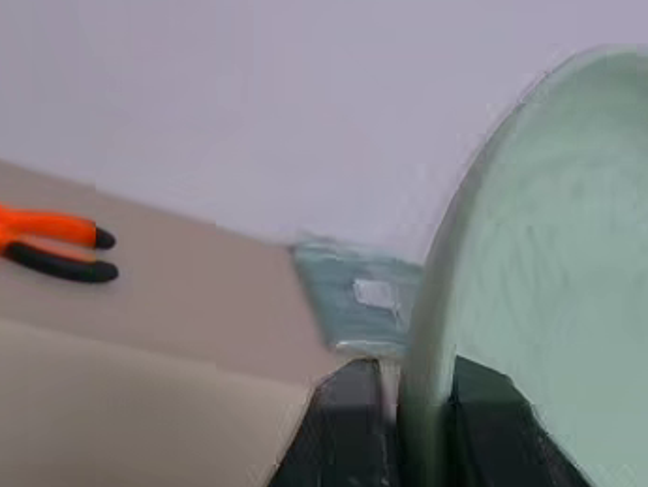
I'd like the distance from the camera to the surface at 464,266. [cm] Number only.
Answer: 9.0
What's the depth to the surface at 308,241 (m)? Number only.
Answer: 0.661
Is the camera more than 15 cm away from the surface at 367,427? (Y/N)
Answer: N.
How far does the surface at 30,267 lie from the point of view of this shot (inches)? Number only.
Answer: 18.1
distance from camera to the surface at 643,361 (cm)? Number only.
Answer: 16.2
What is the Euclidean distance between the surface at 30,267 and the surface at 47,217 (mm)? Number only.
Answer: 37
